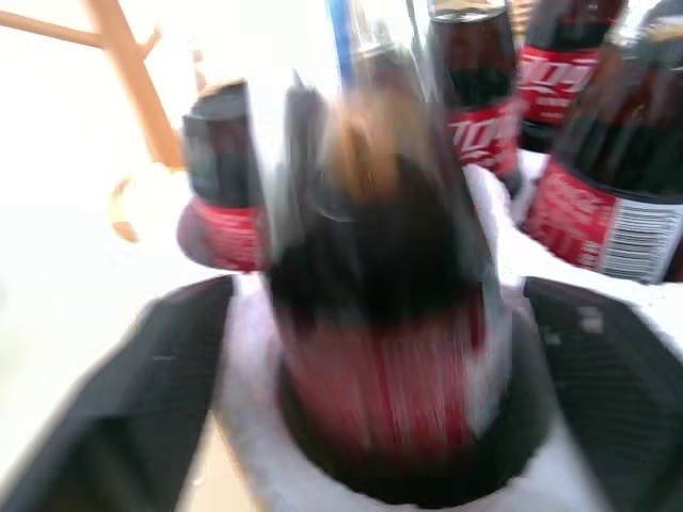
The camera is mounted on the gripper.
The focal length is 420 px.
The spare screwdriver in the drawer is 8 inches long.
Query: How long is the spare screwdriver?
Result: The spare screwdriver is 8 inches long.
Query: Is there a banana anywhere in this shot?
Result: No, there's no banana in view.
Query: quick q: pixel (602, 223) farther from cam than pixel (555, 363)?
Result: Yep.
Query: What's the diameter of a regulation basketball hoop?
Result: A regulation basketball hoop is 18 inches (about 46 cm) in diameter.
Query: Check whether the distance from the camera to pixel (221, 117) is below 24 centimeters.
Result: Yep.
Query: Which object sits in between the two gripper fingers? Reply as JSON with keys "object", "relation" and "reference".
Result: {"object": "dark bottle with a red label", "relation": "between", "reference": "two black gripper fingers"}
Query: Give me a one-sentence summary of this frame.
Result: A blurry close-up of a dark bottle with a red label between two black gripper fingers, with more red-labelled bottles of dark liquid behind it in a bright scene.
Query: Where along the depth axis is pixel (616, 91), counting from the camera? Reply in plain English.
Result: Pixel (616, 91) lies at roughly 10.2 centimeters from the camera.
